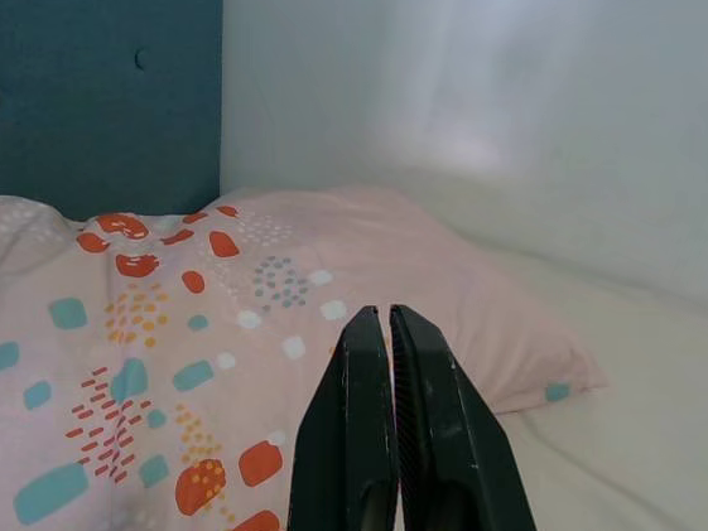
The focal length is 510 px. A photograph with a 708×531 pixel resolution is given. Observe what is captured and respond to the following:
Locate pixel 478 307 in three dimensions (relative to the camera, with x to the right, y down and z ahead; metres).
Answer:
(0.125, 0.042, 0.513)

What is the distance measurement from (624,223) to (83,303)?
788 millimetres

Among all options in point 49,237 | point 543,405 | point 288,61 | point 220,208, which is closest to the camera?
point 49,237

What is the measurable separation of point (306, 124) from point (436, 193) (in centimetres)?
25.1

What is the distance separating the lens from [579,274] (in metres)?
0.856

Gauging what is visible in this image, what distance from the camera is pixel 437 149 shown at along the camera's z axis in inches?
32.94

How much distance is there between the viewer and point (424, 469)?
7.1 cm

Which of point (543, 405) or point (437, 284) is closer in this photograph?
point (437, 284)

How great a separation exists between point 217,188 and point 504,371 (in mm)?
604

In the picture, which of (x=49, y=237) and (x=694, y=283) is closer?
(x=49, y=237)

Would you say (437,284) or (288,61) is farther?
(288,61)

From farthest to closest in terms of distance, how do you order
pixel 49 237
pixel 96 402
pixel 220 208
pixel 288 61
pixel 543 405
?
pixel 288 61, pixel 543 405, pixel 220 208, pixel 49 237, pixel 96 402

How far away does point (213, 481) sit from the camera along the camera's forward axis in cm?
34.2

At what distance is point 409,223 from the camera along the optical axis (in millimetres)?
579

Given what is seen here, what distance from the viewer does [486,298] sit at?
527 millimetres

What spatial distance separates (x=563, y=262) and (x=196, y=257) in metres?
0.664

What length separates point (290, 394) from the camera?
38.7 cm

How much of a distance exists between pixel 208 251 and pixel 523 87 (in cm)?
55.7

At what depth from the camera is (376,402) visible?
0.257 feet

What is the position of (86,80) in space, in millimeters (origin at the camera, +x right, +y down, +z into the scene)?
(-283, -197, 526)

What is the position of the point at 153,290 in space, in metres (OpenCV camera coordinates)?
(-0.154, 0.020, 0.387)

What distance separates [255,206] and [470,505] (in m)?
0.502

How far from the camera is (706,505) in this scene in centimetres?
52.9
